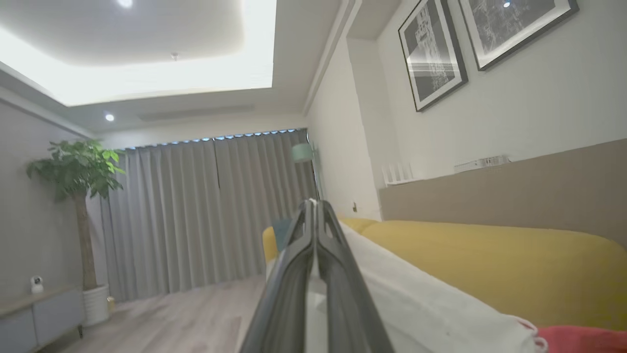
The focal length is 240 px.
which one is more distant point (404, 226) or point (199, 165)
point (199, 165)
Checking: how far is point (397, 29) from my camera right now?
~1.74 meters
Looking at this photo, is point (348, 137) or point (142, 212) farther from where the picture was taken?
point (142, 212)
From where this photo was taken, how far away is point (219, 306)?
~2.42 meters
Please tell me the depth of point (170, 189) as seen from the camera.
~3.39 meters
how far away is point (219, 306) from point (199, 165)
~2.01 meters
